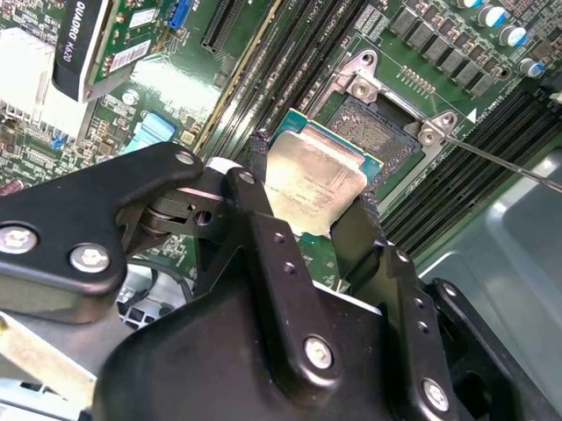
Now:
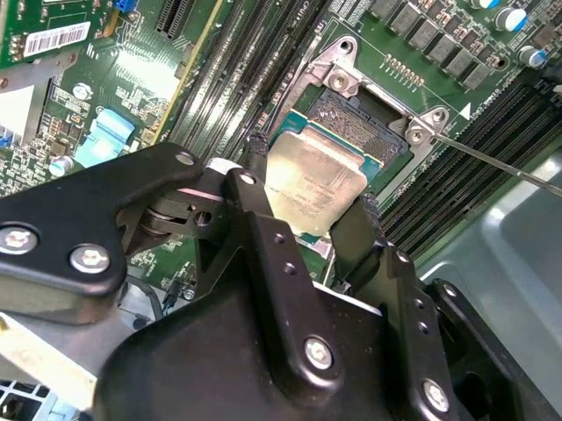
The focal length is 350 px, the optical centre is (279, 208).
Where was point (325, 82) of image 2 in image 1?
[348, 89]
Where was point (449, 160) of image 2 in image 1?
[456, 159]
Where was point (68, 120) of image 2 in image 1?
[114, 123]
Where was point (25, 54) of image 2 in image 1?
[110, 71]
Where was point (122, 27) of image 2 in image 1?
[169, 41]
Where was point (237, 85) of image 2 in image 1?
[269, 92]
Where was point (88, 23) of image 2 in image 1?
[149, 41]
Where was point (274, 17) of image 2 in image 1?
[305, 33]
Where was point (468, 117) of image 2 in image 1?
[474, 120]
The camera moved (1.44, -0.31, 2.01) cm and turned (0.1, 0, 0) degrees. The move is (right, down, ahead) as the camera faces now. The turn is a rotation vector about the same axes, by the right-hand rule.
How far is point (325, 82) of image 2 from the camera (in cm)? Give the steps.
Same point in image 1: (348, 89)
Lens distortion: small
Without the rotation = (348, 89) rotated by (-0.1, 0, 0) degrees = (348, 90)
Shift in x = 348 - 325 = 23 px
Pixels from centre = 348 - 279 = 69 px
Depth = (focal length * move right - pixels from centre * move ahead) / shift = (350 * 1.44 - 69 * 2.01) / 23 = (504 - 138.69) / 23 = 365.31 / 23 = 15.9 cm
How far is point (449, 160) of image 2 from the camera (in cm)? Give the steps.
Same point in image 1: (456, 159)
Lens distortion: small
Without the rotation = (456, 159) rotated by (-0.1, 0, 0) degrees = (456, 160)
Shift in x = 456 - 449 = 7 px, too small to triangulate
Depth ~ 17.6 cm
